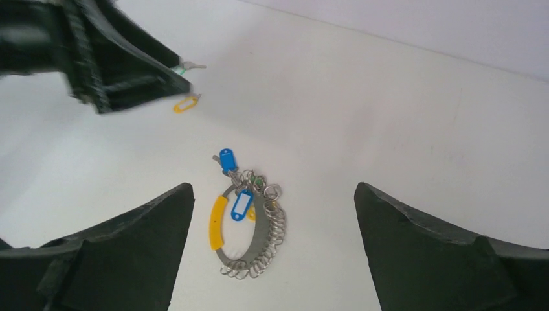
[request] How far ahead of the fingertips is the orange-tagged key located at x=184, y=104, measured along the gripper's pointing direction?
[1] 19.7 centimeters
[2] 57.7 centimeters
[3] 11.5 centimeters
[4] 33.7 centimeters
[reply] 4
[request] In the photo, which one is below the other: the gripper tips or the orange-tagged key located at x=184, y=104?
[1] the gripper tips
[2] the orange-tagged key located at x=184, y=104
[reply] 1
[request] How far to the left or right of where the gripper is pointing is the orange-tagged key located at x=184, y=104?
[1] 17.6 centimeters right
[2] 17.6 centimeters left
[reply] 2
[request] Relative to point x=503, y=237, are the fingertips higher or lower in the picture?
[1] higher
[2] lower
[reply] 1
